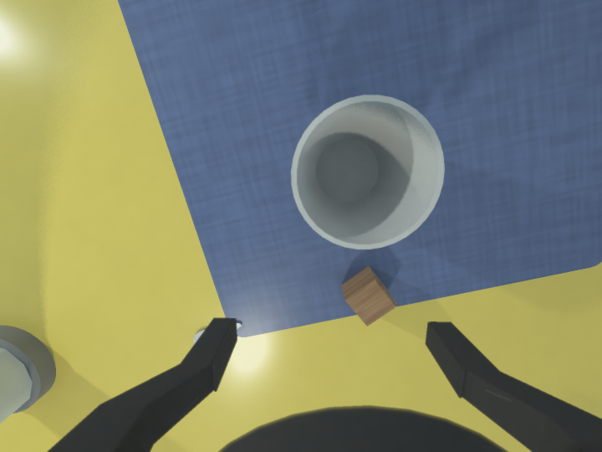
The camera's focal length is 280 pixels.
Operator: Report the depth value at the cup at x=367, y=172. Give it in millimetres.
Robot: The depth is 229 millimetres.
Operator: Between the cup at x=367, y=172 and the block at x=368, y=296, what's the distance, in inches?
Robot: approx 4.0 inches
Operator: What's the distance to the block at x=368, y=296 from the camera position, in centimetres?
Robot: The camera is 22.6 centimetres from the block at x=368, y=296.
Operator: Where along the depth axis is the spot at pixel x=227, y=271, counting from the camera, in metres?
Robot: Roughly 0.258 metres.
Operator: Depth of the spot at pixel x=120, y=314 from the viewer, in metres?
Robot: The spot at pixel x=120, y=314 sits about 0.272 metres away.
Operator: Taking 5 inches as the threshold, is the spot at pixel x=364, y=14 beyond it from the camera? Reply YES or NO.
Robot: YES.
